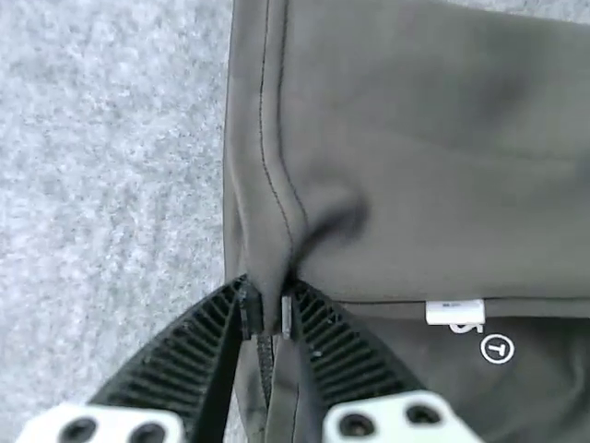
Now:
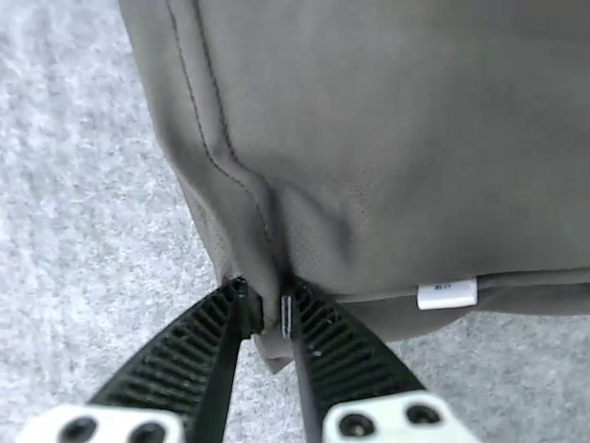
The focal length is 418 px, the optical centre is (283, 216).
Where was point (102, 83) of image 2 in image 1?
[193, 240]
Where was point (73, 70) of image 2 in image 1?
[175, 227]
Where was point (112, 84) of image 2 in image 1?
[199, 242]
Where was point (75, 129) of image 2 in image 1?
[162, 266]
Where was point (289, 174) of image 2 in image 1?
hidden
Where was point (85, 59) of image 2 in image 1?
[186, 222]
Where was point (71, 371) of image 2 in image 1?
out of view
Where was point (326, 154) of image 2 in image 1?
hidden
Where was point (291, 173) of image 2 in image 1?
hidden
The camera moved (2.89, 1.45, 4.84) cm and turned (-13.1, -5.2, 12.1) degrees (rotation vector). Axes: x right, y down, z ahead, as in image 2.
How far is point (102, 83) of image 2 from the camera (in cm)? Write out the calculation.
Match in image 1: (193, 240)
Lens distortion: small
With the camera's turn undone = (193, 240) rotated by (13.1, 5.2, -12.1) degrees = (228, 159)
Disparity in x = 228 − 102 = 126 px
Pixels from centre = 228 − 283 = -55 px
Depth = (focal length × move right − pixels from centre × move ahead) ÷ disparity = (418 × 2.89 − (-55) × 4.84) ÷ 126 = (1208.02 − (-266.2)) ÷ 126 = 1474.22 ÷ 126 = 11.7 cm
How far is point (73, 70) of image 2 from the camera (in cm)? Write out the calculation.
Match in image 1: (175, 227)
Lens distortion: small
With the camera's turn undone = (175, 227) rotated by (13.1, 5.2, -12.1) degrees = (208, 150)
Disparity in x = 208 − 73 = 135 px
Pixels from centre = 208 − 283 = -75 px
Depth = (focal length × move right − pixels from centre × move ahead) ÷ disparity = (418 × 2.89 − (-75) × 4.84) ÷ 135 = (1208.02 − (-363)) ÷ 135 = 1571.02 ÷ 135 = 11.6 cm
